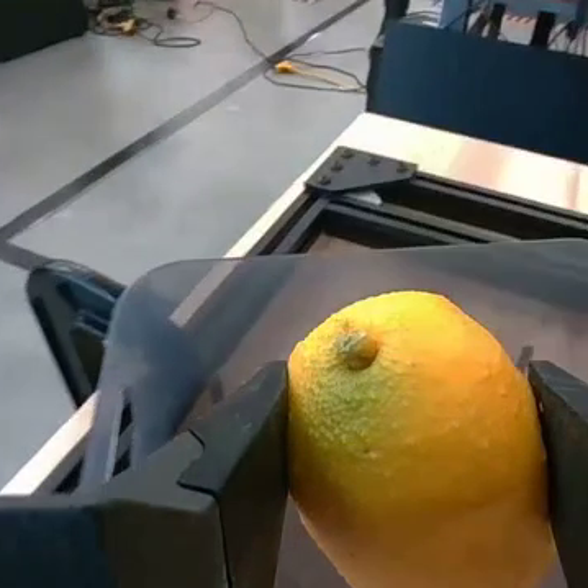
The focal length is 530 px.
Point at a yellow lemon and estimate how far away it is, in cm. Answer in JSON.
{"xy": [415, 428], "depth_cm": 8.2}
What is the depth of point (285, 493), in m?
0.098
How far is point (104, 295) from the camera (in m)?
0.222
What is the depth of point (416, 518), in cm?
8.0
